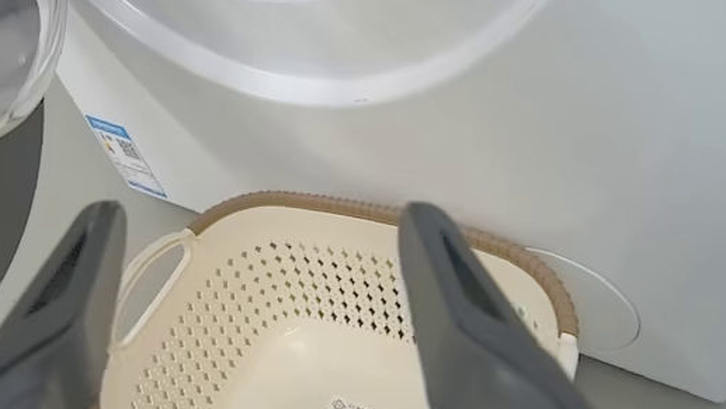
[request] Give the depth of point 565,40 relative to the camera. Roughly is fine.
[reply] 13in
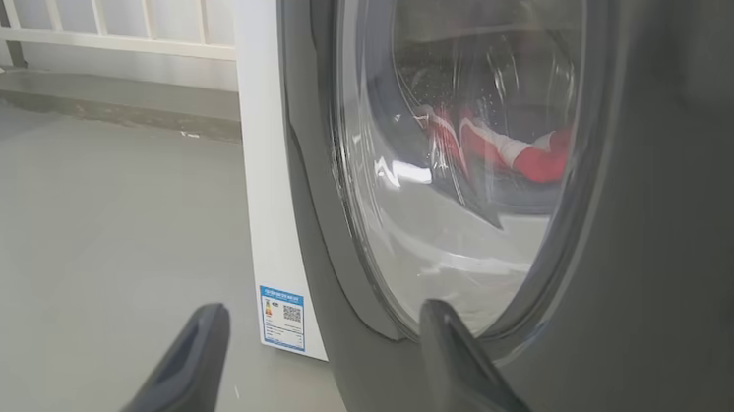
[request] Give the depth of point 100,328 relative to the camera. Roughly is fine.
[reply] 29in
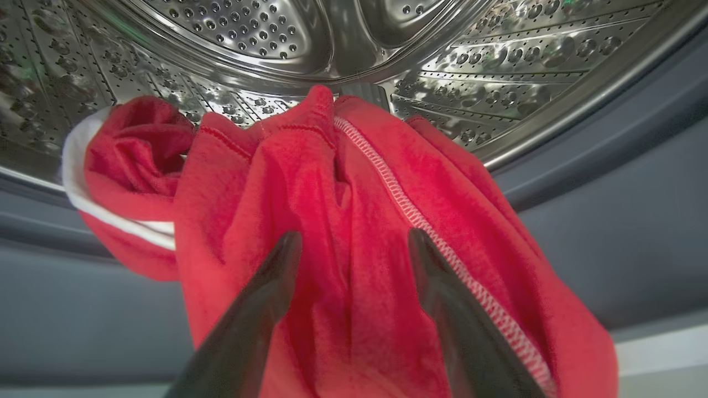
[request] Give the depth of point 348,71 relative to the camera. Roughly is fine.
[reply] 13in
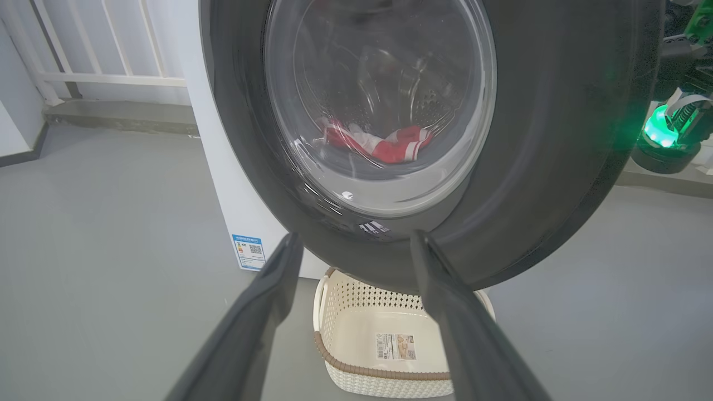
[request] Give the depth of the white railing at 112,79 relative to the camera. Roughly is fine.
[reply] 46in
